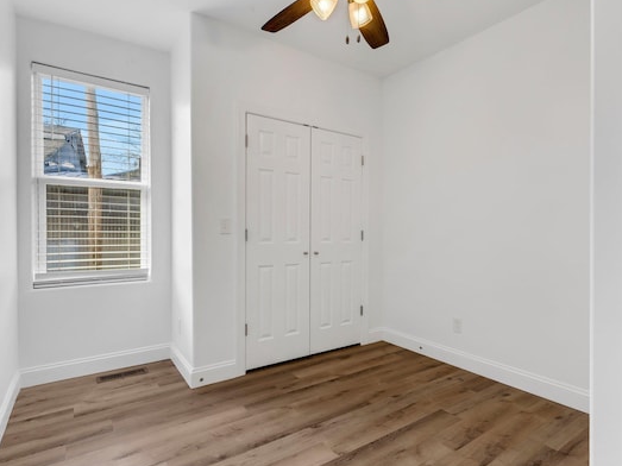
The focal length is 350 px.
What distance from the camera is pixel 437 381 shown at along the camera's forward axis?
267 cm

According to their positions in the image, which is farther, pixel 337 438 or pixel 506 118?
pixel 506 118

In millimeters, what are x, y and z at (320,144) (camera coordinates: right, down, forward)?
(93, -821, 3272)

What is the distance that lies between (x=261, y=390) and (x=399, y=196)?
2.18 m

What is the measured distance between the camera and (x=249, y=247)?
2.90 meters

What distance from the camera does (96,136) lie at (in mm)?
2944

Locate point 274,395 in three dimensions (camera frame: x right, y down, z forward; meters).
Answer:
(-0.26, 1.15, 2.48)

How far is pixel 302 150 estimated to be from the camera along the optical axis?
3.16 m

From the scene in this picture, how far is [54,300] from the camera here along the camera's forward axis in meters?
2.74

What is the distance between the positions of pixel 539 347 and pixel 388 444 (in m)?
1.36

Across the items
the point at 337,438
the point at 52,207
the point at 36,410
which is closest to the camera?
the point at 337,438

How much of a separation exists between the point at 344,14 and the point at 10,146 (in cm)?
247

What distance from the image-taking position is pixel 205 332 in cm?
269

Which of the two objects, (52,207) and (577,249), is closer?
(577,249)

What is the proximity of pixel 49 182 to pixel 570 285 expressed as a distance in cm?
382

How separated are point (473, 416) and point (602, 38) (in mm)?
2067

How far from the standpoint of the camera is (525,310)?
8.22ft

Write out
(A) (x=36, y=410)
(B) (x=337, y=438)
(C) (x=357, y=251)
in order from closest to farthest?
(B) (x=337, y=438) → (A) (x=36, y=410) → (C) (x=357, y=251)

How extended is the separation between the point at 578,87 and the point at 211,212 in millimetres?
2651

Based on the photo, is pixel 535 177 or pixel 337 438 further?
pixel 535 177

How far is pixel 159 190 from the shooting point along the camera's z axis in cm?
314

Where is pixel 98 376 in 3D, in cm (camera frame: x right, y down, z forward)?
(-169, 114, 283)

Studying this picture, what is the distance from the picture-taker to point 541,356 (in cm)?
241
